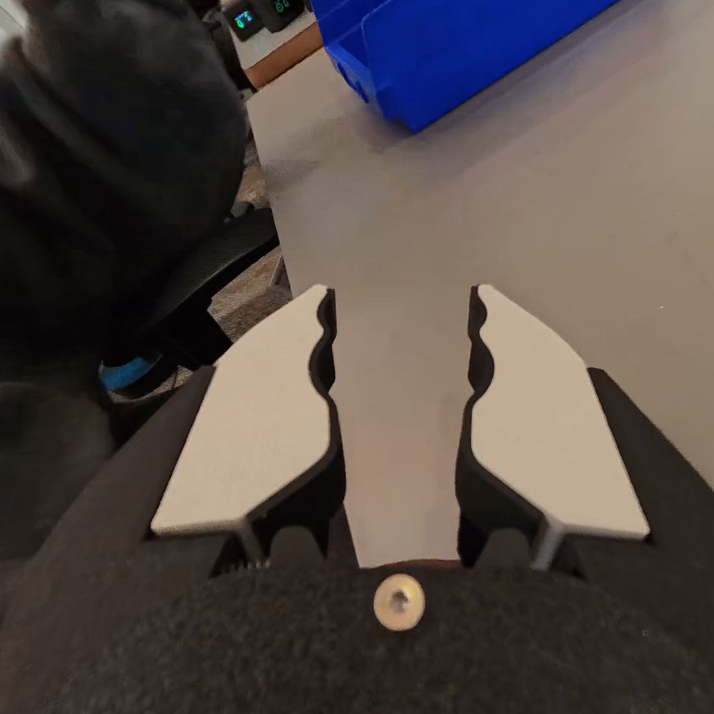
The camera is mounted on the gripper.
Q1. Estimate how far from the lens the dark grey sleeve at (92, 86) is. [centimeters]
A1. 30.4 centimeters

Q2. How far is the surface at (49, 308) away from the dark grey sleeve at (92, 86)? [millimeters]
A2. 176 millimeters

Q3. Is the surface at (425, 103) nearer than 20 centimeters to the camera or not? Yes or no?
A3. No

